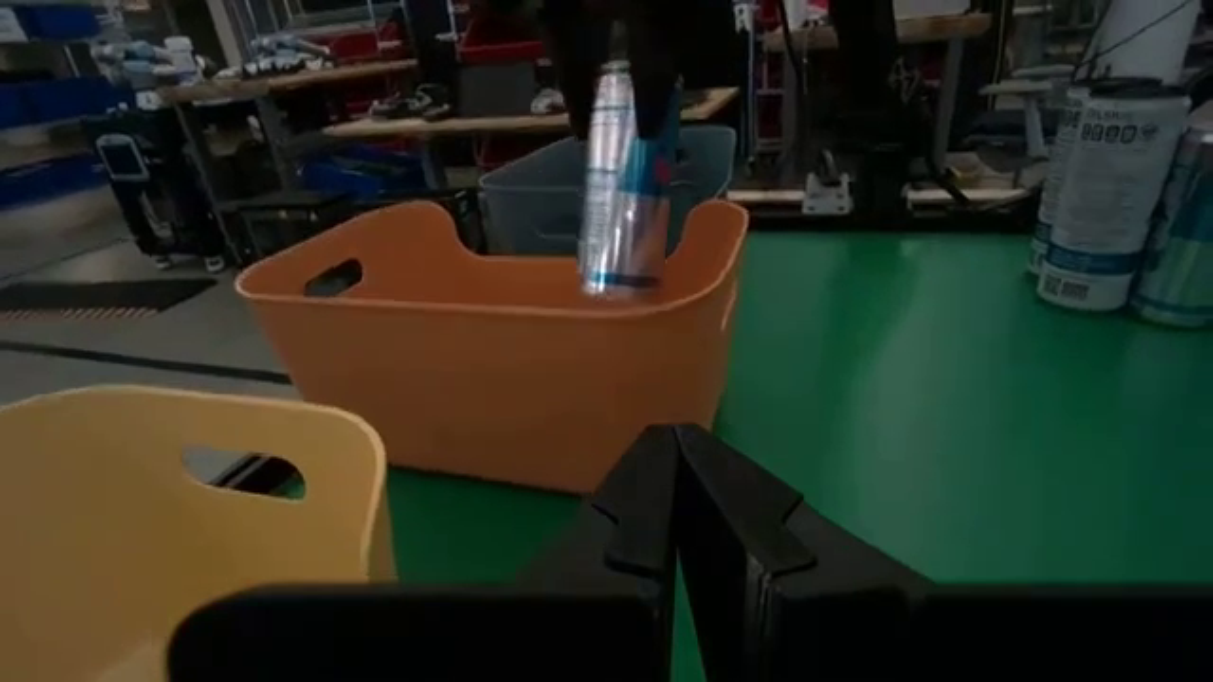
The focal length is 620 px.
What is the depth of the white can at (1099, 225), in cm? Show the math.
Physical size: about 15.2 cm
Opposite edges: (1072, 307), (1146, 86)
Size in the image = sqrt((1146 - 1072)^2 + (307 - 86)^2) = 233 px
Distance from the camera = focal length * physical size / size in the image = 620 * 15.2 / 233 = 40.4 cm
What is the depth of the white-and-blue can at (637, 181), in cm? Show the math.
Physical size: about 4.3 cm
Opposite edges: (586, 176), (667, 184)
Size in the image = sqrt((667 - 586)^2 + (184 - 176)^2) = 81 px
Distance from the camera = focal length * physical size / size in the image = 620 * 4.3 / 81 = 32.9 cm
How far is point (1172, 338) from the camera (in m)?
0.414
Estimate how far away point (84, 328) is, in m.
2.931
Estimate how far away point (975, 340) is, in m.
0.441
